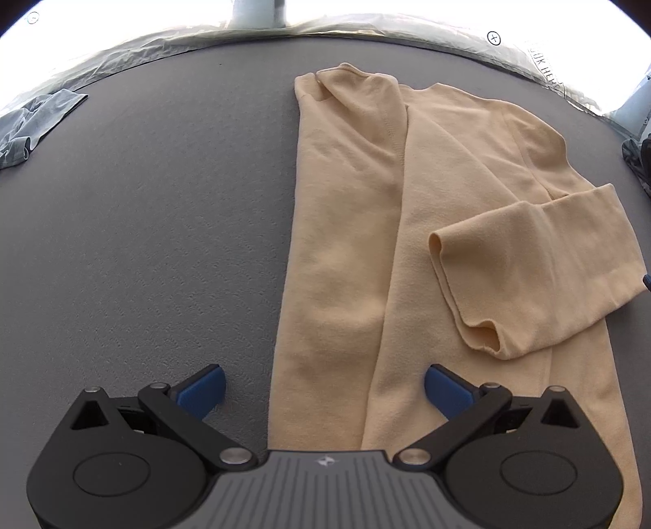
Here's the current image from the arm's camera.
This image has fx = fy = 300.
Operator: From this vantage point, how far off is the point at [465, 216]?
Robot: 15.8 centimetres
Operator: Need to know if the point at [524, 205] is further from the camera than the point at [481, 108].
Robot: no
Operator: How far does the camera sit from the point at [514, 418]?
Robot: 8.0 centimetres
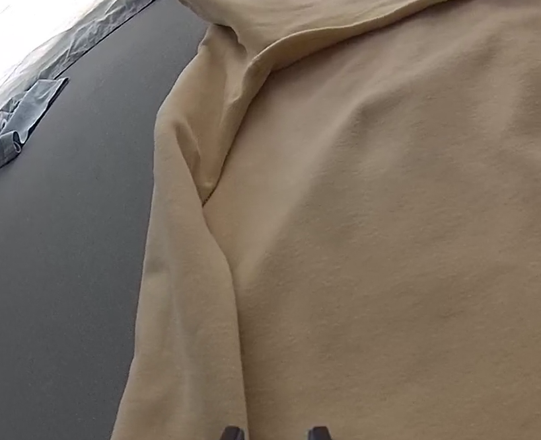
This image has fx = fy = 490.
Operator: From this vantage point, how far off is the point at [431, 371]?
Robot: 15.4 centimetres
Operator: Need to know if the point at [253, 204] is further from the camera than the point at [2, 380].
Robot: no
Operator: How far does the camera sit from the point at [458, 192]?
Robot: 18.7 centimetres
